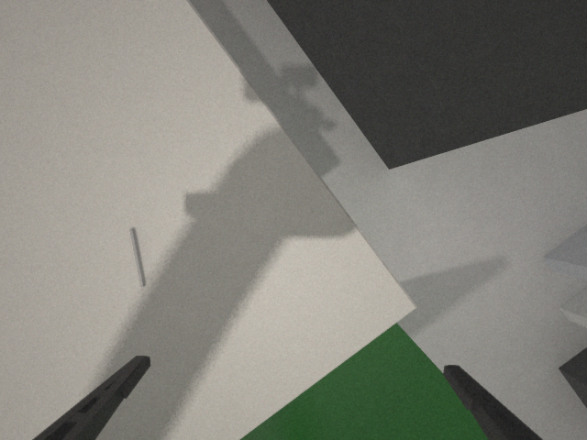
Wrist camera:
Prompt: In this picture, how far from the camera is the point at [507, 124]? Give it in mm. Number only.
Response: 495

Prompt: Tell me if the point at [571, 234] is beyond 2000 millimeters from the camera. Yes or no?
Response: no

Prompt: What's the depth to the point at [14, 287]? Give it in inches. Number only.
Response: 8.6

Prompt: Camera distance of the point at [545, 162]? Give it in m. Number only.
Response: 1.105

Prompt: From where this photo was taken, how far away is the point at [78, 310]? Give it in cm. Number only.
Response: 22.2

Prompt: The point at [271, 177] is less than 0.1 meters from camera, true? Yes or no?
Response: no

